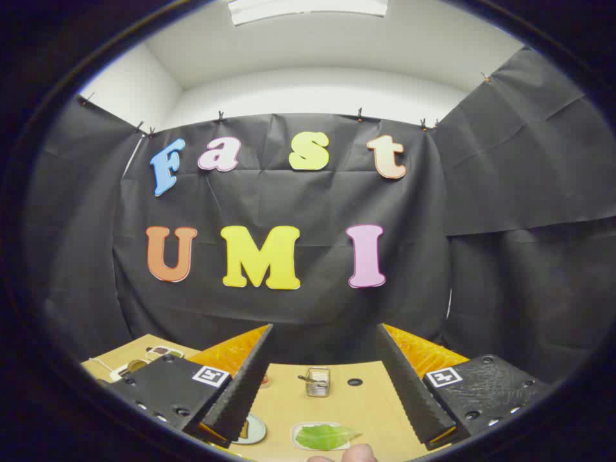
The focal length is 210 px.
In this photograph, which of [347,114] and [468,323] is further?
[347,114]

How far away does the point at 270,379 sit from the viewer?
1.883ft

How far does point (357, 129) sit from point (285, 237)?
0.749 m

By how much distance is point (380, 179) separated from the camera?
0.914m

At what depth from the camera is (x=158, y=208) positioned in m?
0.905

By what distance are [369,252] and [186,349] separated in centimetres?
103.6

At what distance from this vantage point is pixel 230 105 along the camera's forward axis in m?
1.022

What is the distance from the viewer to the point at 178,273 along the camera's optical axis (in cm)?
86.2

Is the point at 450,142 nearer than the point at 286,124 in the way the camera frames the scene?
Yes

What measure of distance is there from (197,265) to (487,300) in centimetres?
127.8

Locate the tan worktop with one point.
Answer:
(357,404)

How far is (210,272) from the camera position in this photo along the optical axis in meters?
0.882

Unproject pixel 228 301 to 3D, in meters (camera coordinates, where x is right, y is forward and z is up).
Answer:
(-0.379, 0.858, -0.367)

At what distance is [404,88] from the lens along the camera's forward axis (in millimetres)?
972

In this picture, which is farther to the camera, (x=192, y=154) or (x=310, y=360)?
(x=192, y=154)

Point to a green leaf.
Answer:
(325, 436)

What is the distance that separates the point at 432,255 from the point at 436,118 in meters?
1.011

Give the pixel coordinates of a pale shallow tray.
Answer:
[298,428]

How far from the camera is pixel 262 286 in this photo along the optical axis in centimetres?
87.7

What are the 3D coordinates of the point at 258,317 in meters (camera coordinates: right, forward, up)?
(-0.235, 0.844, -0.444)

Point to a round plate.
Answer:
(252, 428)

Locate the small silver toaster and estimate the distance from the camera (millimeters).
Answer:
(318, 382), 496 millimeters
